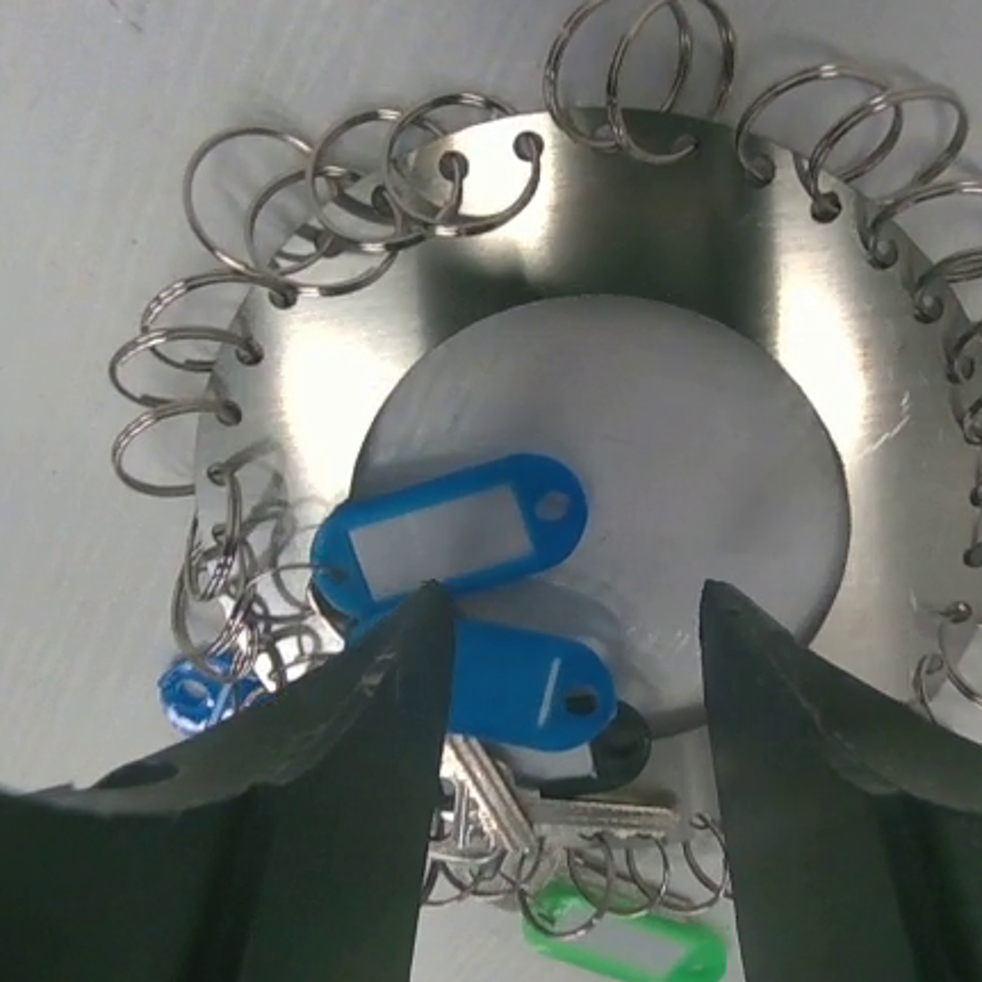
Operator: Reading across the image the way English is read, which one comes earlier, the green tag near (664, 955) or the blue-tagged key near (493, 522)?
(A) the green tag
(B) the blue-tagged key
Robot: (B) the blue-tagged key
Operator: Turn the picture a full 360 degrees. Is the green tag near (664, 955) now to the right or left of the blue-tagged key near (493, 522)?
(A) left
(B) right
Robot: (B) right
